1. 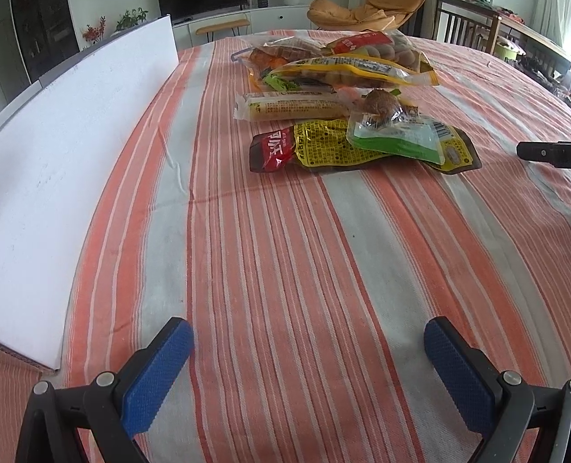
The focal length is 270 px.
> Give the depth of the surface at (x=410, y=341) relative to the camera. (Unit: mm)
100
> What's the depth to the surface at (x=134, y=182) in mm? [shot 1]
181
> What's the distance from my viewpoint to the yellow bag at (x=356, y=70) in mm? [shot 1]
189
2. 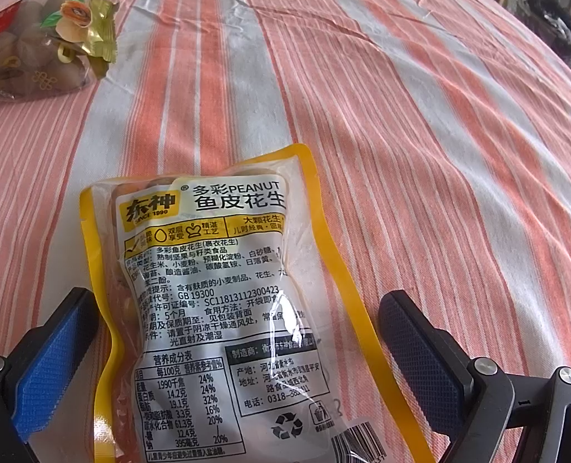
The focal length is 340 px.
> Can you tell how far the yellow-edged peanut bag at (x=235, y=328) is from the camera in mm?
88
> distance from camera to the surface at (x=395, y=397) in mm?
103
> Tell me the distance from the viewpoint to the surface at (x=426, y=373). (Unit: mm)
83
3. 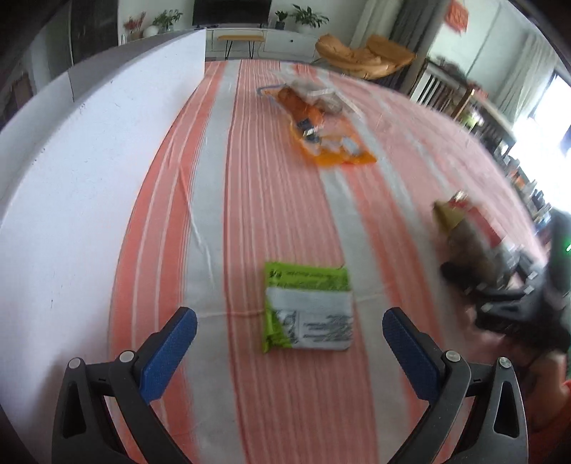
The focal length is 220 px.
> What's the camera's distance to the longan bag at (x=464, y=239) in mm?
139
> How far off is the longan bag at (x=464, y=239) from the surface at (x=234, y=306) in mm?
183
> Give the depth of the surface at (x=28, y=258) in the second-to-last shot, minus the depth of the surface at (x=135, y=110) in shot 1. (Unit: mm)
-130
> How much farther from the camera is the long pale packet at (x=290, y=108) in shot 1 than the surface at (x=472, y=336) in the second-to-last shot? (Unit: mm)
84
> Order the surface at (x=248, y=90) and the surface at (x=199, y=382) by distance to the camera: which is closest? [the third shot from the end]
surface at (x=199, y=382)
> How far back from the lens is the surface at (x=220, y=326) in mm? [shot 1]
112
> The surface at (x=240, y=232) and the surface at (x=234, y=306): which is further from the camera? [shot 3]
surface at (x=240, y=232)
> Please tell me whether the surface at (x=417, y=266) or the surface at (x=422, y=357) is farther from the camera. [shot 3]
surface at (x=417, y=266)
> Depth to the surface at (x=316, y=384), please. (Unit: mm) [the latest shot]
109
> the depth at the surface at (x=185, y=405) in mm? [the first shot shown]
90
